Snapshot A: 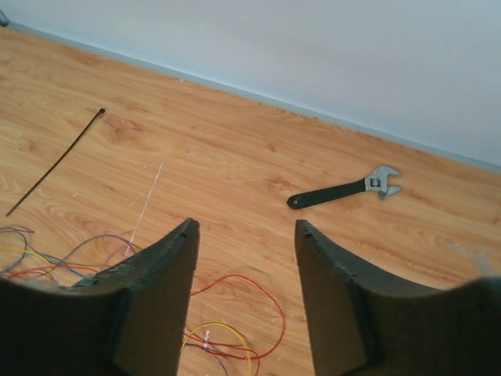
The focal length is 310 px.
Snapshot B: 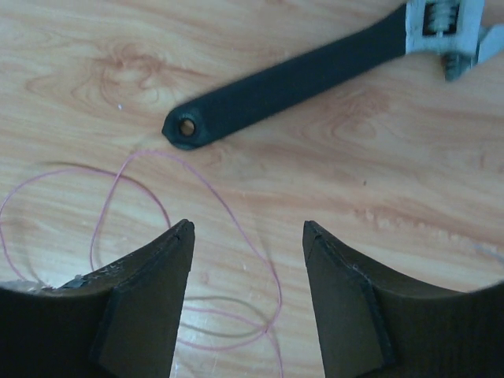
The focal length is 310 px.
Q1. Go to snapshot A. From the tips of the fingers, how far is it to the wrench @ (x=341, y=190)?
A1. 37.9 cm.

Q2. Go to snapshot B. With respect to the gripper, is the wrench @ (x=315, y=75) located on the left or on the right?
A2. Right.

